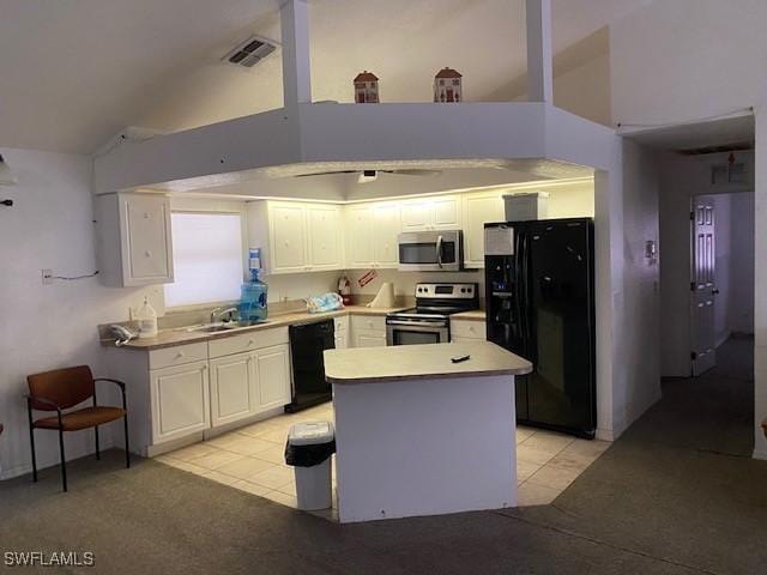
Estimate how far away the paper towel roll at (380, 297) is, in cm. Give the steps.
Endpoints: (385, 282), (385, 308)
Real size ≈ 29.2 cm
Size in the image = 308 - 282 = 26 px
Focal length ≈ 580 px
Depth = focal length · real size / size in the image = 580 · 29.2 / 26 = 651.4 cm
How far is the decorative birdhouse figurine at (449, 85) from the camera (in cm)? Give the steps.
Endpoints: (447, 67), (447, 102)
Real size ≈ 20.7 cm
Size in the image = 102 - 67 = 35 px
Depth = focal length · real size / size in the image = 580 · 20.7 / 35 = 343.0 cm
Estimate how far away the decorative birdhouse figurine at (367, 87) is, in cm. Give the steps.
Endpoints: (366, 71), (366, 103)
Real size ≈ 18.7 cm
Size in the image = 103 - 71 = 32 px
Depth = focal length · real size / size in the image = 580 · 18.7 / 32 = 338.9 cm
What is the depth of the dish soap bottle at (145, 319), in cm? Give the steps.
Endpoints: (146, 297), (147, 337)
Real size ≈ 32.7 cm
Size in the image = √((147 - 146)² + (337 - 297)²) = 40 px
Depth = focal length · real size / size in the image = 580 · 32.7 / 40 = 474.1 cm
